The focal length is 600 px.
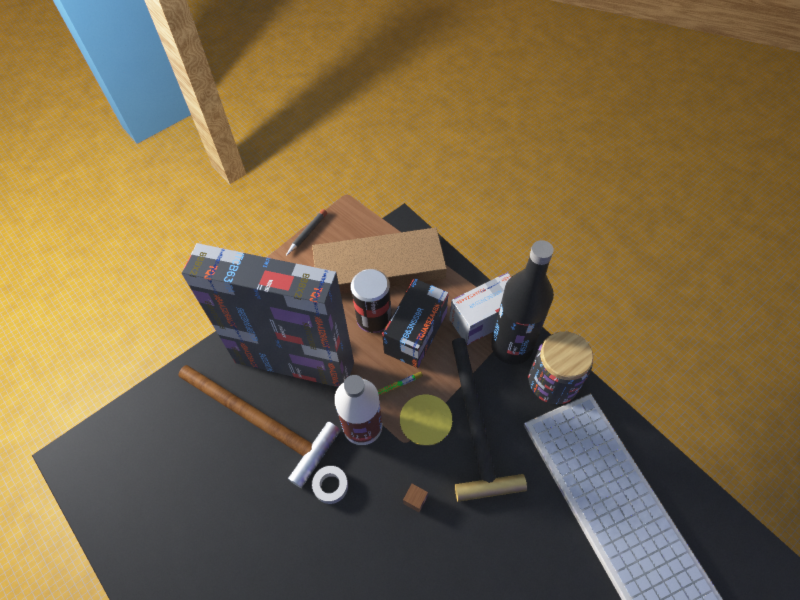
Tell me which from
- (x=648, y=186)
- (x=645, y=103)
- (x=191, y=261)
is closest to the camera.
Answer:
(x=191, y=261)

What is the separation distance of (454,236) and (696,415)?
40.14 inches

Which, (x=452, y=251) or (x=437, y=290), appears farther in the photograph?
(x=452, y=251)

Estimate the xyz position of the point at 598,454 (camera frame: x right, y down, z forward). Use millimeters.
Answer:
(322, 250, 978)

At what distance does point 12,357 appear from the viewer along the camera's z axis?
2054 millimetres

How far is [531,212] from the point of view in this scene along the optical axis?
233.3 centimetres

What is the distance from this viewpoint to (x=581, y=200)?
235.9cm

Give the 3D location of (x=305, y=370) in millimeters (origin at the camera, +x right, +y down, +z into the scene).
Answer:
(-162, 121, 1034)

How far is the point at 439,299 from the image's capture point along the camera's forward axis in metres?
1.061

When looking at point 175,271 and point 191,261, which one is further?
point 175,271

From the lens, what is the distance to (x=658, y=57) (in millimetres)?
2782

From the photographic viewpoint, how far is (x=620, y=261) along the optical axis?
7.247 feet

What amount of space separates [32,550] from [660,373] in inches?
78.20

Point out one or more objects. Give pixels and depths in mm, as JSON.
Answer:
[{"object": "cube", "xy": [415, 497], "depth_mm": 938}]

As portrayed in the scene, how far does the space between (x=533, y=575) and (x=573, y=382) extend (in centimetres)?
29.7

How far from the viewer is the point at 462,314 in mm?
1050

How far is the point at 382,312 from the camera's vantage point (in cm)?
105.9

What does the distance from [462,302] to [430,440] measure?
0.244m
